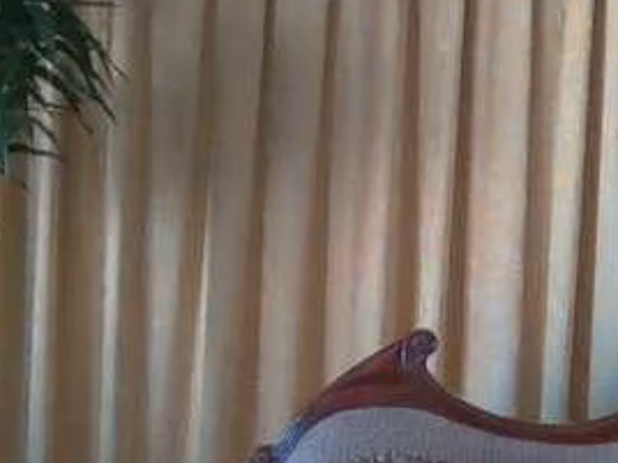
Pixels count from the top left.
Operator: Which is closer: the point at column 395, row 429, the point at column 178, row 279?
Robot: Going with the point at column 395, row 429.
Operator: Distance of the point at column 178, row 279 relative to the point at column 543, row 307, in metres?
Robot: My estimate is 0.99 m.
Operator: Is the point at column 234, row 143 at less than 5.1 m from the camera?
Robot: Yes
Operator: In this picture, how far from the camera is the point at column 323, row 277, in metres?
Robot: It's 2.50 m away.
